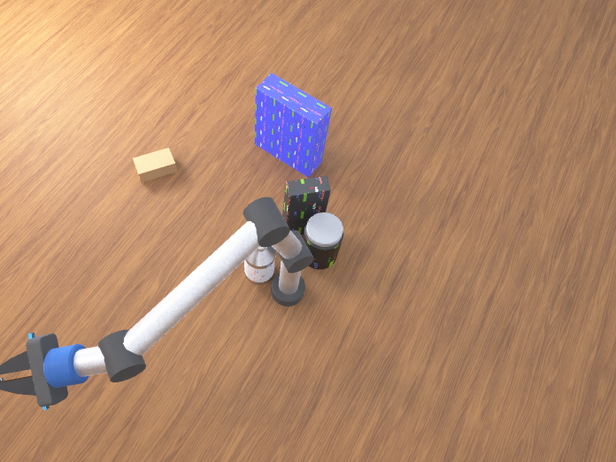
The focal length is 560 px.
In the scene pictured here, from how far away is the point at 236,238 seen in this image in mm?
878

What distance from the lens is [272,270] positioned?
1201 mm

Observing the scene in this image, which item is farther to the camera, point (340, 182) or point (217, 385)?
point (340, 182)

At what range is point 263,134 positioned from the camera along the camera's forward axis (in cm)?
135.9

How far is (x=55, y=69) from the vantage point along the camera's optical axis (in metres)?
1.48

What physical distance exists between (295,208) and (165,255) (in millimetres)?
318

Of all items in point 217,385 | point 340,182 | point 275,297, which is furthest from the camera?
point 340,182

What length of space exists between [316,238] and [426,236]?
0.32m

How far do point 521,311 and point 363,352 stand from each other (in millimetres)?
380

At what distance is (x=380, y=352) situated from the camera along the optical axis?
1186mm

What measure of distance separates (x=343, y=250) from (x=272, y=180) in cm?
25.3

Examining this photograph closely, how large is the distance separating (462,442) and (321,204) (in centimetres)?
55.9

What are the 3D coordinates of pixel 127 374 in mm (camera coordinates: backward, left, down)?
(-859, 279, 223)

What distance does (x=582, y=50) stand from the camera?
5.582 feet

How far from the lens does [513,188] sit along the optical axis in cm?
142.5

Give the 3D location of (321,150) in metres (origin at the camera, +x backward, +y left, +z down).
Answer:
(-1.352, -0.033, -0.195)

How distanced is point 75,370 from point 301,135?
69.1cm

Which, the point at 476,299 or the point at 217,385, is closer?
the point at 217,385

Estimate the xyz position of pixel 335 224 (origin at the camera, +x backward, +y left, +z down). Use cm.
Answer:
(-118.2, -5.9, -1.4)

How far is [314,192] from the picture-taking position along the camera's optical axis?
114.9 cm

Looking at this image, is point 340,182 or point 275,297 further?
point 340,182

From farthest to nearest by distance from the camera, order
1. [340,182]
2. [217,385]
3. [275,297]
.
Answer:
[340,182]
[275,297]
[217,385]

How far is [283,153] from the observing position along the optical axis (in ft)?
4.49
